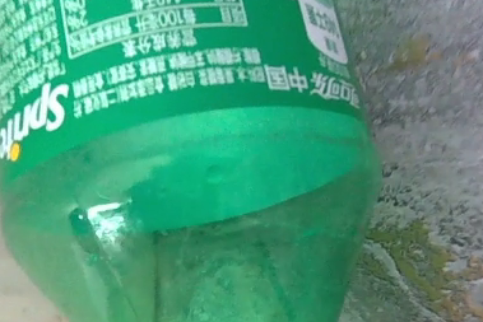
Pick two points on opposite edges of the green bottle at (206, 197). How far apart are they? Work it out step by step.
Real size: about 5.7 cm
Edge pixels: (1, 221), (379, 178)
Size in pixels = sqrt((379 - 1)^2 + (221 - 178)^2) = 380 px
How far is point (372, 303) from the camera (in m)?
0.104
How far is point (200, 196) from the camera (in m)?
0.063
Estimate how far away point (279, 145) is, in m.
0.065
